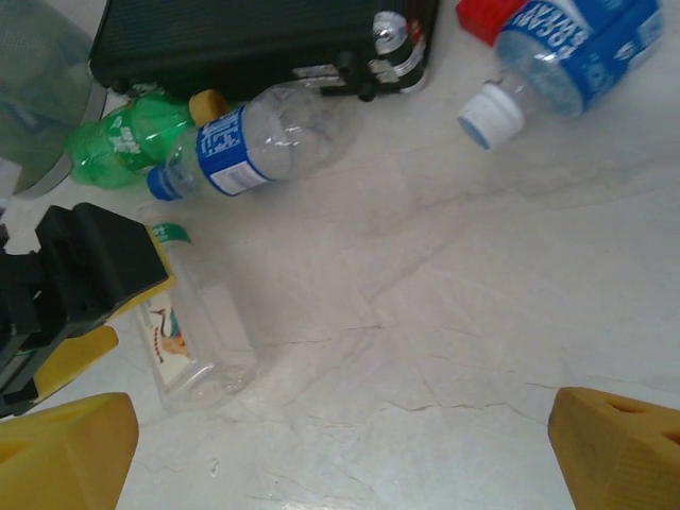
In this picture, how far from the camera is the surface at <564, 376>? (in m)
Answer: 0.213 metres
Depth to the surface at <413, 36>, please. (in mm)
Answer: 245 millimetres
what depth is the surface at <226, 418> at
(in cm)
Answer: 29.9 centimetres
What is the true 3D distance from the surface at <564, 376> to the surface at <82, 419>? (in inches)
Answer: 8.5 inches
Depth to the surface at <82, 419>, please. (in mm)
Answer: 76 millimetres
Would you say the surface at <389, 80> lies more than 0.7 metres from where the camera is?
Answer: no
